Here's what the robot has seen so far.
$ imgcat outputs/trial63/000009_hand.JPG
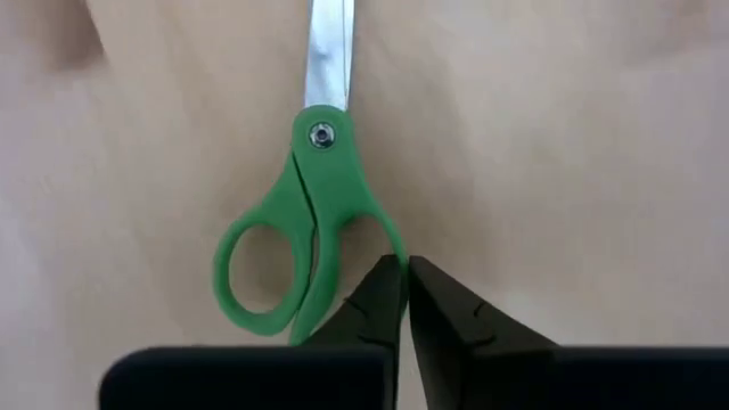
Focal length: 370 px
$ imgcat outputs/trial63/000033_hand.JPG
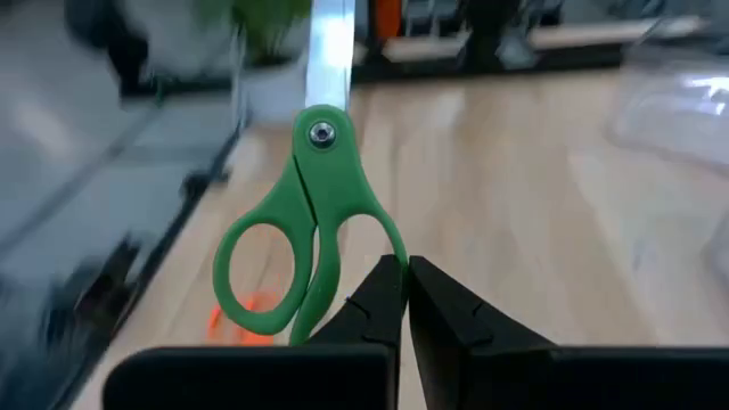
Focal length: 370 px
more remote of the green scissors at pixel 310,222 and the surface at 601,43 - the surface at 601,43
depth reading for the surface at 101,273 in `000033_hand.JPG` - 304mm
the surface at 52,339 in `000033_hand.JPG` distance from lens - 304mm
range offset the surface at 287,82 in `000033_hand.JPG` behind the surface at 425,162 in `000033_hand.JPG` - 71mm
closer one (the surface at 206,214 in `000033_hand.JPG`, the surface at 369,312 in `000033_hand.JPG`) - the surface at 369,312 in `000033_hand.JPG`
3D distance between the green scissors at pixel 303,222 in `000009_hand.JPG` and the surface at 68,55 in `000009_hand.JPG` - 91mm
